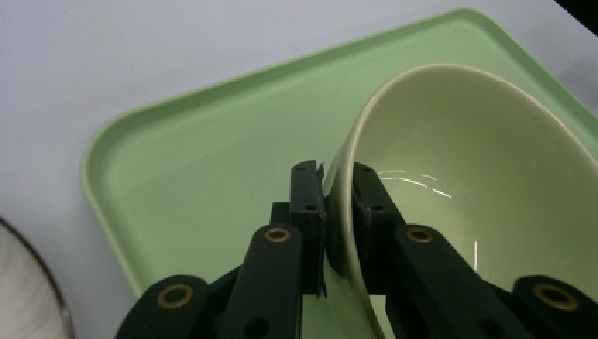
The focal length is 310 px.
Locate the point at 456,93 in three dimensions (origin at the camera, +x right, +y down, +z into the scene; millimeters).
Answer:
(58, -28, 112)

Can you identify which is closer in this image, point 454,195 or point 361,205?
point 361,205

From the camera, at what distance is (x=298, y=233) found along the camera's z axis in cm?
7.0

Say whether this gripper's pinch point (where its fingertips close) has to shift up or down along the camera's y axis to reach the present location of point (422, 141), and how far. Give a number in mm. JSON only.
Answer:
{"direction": "up", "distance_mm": 20}

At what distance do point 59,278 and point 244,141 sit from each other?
105 millimetres

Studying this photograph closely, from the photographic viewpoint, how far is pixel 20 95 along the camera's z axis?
155mm

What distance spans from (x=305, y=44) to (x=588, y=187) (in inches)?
7.43

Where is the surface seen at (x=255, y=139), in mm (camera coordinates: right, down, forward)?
(-25, -18, 181)

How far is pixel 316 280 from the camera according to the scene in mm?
76

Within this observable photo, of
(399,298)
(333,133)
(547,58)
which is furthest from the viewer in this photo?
(547,58)

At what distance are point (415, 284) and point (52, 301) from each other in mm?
131

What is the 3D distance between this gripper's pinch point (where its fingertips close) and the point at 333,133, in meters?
0.09

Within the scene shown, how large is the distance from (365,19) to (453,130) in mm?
181

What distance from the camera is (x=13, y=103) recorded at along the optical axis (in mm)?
152

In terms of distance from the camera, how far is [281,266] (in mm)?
60

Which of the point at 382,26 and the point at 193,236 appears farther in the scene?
the point at 382,26

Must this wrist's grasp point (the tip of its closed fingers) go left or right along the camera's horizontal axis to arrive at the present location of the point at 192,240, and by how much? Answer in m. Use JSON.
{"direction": "left", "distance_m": 0.060}

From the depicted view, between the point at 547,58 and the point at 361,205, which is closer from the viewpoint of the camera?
the point at 361,205

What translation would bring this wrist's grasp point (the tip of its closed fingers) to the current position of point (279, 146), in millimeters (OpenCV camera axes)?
(-21, -22, 70)

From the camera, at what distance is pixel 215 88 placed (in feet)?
0.58

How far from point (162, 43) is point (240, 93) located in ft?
0.20

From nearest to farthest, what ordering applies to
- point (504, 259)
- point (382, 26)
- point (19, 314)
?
point (19, 314) → point (504, 259) → point (382, 26)

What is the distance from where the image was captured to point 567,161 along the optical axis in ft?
0.36

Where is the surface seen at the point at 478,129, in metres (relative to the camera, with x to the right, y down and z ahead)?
(0.075, -0.017, 0.126)

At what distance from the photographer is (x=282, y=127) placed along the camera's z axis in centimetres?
19.0

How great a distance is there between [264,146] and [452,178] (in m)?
0.10

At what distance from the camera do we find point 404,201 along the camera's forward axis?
154mm
